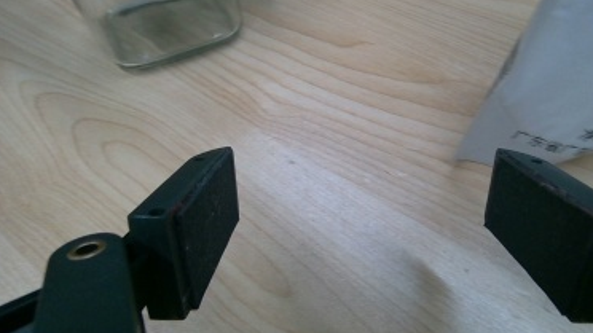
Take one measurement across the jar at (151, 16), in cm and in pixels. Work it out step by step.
Actual size ≈ 7.2 cm
Opposite edges: (83, 16), (241, 16)
Size in pixels = 241 - 83 = 158 px
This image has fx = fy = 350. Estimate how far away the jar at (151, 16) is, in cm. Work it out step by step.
Depth = focal length × actual size / size in pixels = 350 × 7.2 / 158 = 15.9 cm
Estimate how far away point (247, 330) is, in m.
0.107
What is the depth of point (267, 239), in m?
0.125
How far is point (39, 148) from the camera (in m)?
0.146
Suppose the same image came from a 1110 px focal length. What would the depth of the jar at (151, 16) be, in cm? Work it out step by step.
Depth = focal length × actual size / size in pixels = 1110 × 7.2 / 158 = 50.6 cm
